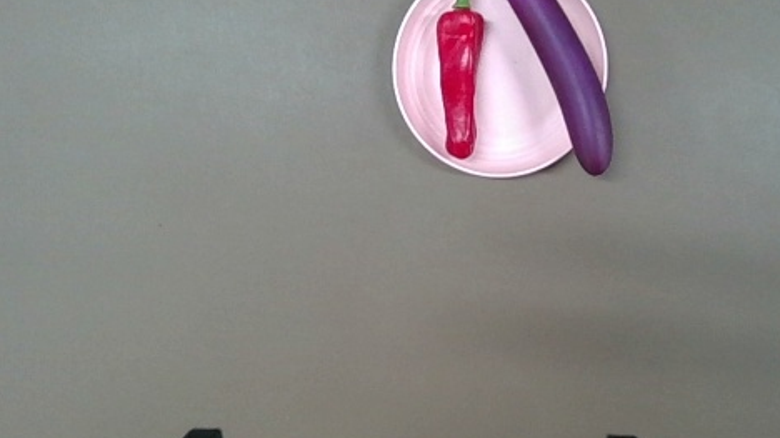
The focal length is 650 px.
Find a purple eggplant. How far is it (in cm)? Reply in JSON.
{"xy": [559, 55], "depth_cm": 56.0}
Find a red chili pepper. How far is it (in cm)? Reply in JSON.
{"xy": [459, 80], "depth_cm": 59.1}
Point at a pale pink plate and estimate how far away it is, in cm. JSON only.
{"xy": [509, 140], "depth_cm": 62.1}
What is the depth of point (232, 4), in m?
0.61
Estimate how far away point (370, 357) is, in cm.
65.5
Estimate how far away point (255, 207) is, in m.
0.63
